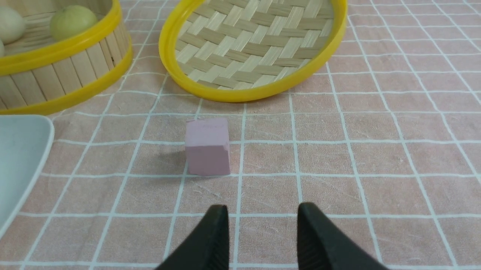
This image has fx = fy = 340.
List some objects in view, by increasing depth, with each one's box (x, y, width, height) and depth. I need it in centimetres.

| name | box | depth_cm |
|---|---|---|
| pink block | [185, 118, 45, 58] | 26.9 |
| white bowl | [0, 115, 54, 123] | 31.7 |
| yellow bamboo steamer basket | [0, 0, 133, 115] | 34.2 |
| yellow bamboo steamer basket | [159, 0, 188, 102] | 42.4 |

